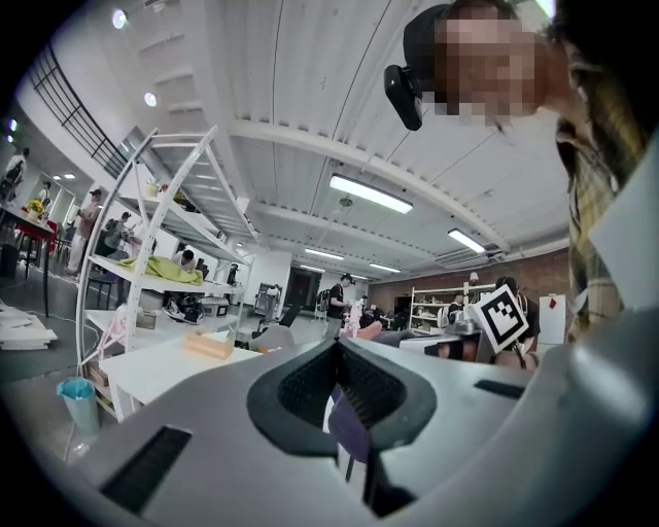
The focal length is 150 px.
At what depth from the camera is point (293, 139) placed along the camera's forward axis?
1.451 meters

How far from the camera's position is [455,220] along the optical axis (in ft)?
8.258

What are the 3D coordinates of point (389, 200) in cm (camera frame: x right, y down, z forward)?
(76.3, -83.8, 196.0)

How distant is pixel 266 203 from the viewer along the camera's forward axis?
322.2cm

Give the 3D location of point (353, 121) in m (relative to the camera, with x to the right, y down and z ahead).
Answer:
(0.218, -1.501, 1.328)

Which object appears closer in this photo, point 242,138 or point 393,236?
point 242,138

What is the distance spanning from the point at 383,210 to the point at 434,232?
1365 mm

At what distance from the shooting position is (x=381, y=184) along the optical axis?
85.64 inches

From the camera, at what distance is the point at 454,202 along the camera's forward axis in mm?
2021

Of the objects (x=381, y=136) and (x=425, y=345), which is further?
(x=381, y=136)

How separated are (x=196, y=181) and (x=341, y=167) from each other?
175.9cm

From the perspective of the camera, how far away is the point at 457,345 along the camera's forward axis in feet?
0.505

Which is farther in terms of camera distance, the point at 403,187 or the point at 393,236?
the point at 393,236

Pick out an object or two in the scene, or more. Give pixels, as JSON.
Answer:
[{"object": "table", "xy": [154, 370]}]

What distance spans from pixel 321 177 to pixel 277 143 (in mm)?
828

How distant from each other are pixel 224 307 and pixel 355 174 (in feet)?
8.582

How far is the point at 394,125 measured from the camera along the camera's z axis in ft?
4.135

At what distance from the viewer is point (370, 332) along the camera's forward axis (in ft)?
8.843
